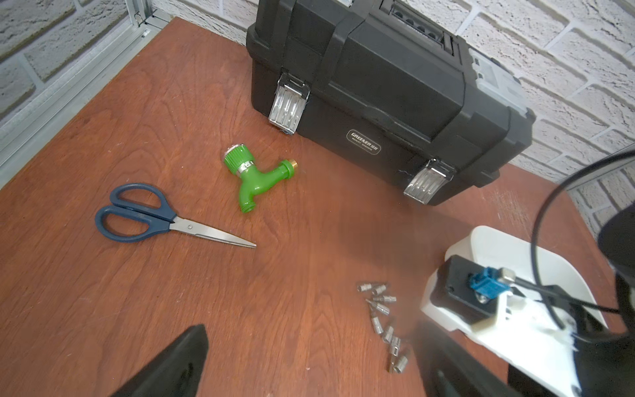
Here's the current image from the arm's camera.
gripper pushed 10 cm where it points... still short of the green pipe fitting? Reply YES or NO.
YES.

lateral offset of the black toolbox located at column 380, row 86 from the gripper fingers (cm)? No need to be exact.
right: 9

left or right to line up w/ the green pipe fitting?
left

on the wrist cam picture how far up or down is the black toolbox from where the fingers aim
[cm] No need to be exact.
up: 9

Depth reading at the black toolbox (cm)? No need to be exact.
29

